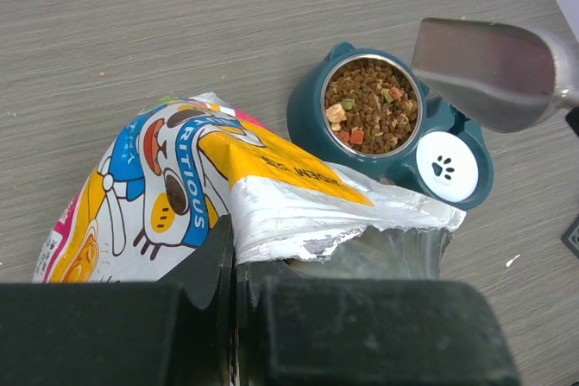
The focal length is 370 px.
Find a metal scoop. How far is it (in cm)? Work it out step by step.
Location: (498, 66)
Edge pixels: (500, 131), (519, 27)
Size in pixels = √((519 − 500)² + (131 − 27)²) = 106 px
Physical size ≈ 7.6 cm
Depth = focal length × physical size ÷ size in pixels = 370 × 7.6 ÷ 106 = 26.5 cm
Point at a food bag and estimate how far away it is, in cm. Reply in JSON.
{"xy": [193, 166], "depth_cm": 16.2}
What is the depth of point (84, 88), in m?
0.434
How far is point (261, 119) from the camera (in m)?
0.461
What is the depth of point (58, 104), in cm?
42.3
